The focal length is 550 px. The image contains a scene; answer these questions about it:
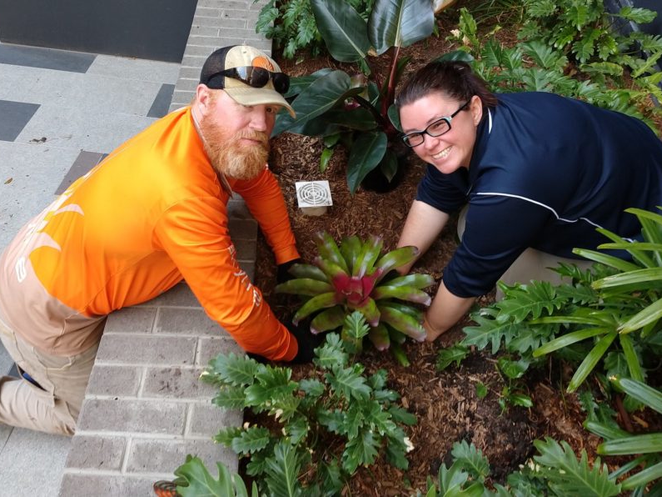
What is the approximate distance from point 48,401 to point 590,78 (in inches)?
132

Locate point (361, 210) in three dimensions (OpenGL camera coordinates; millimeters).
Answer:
(152, 190, -2755)

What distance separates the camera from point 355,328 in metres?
1.86

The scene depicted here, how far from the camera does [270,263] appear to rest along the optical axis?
2472 millimetres

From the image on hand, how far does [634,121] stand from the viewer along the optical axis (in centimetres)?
217

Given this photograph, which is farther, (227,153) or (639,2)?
(639,2)

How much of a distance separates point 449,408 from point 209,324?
37.9 inches

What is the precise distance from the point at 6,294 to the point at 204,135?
97cm

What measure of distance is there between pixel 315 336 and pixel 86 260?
90 centimetres

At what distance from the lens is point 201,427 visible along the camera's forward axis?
175cm

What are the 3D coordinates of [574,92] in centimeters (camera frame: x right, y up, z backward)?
(122, 78, -282)

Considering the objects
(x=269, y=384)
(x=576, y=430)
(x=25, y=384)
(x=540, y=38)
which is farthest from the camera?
(x=540, y=38)

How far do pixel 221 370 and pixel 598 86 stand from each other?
250 cm

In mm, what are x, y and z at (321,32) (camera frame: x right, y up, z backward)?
(-51, 1049, -2654)

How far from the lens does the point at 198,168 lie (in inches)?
69.7

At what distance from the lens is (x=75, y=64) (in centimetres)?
444

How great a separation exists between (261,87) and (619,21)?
9.41 feet

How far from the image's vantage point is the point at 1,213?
3249 mm

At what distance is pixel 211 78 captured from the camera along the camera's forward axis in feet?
5.84

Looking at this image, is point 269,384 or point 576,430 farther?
point 576,430

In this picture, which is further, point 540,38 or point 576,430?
point 540,38

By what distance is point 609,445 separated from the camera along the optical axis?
1.45 m

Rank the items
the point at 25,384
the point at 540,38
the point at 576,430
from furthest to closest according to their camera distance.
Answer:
the point at 540,38 > the point at 25,384 > the point at 576,430
